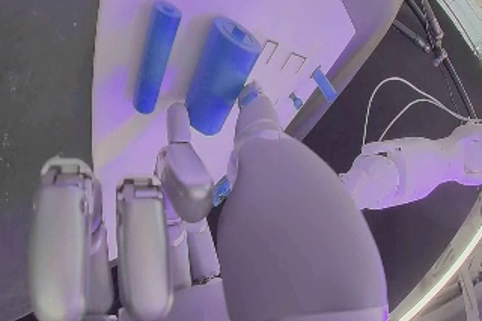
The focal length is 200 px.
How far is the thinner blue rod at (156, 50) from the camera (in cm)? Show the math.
Physical span: about 4.9 cm
Opposite edges: (141, 113), (168, 5)
Apparent span = sqrt((168 - 141)^2 + (113 - 5)^2) = 111 px
Depth = focal length * physical span / apparent span = 200 * 4.9 / 111 = 8.8 cm
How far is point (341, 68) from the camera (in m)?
0.41
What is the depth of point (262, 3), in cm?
12.4
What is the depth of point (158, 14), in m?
0.08
